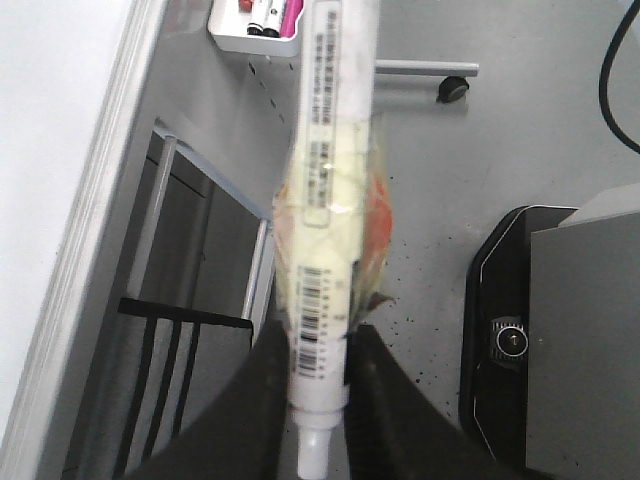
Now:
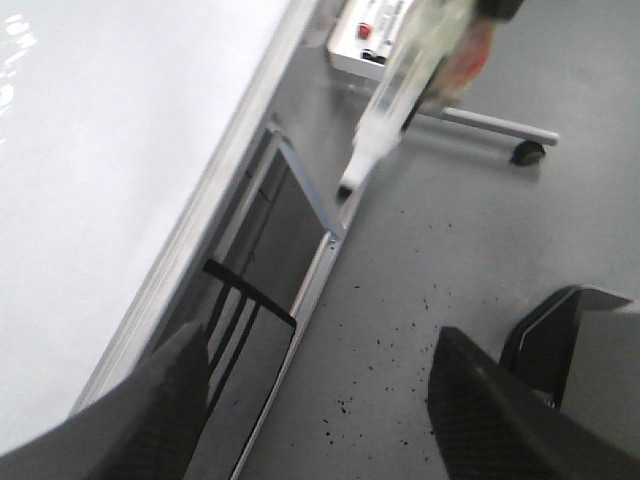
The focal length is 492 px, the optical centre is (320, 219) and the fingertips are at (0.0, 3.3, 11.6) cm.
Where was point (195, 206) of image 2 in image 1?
[69, 256]
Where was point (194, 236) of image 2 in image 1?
[75, 292]
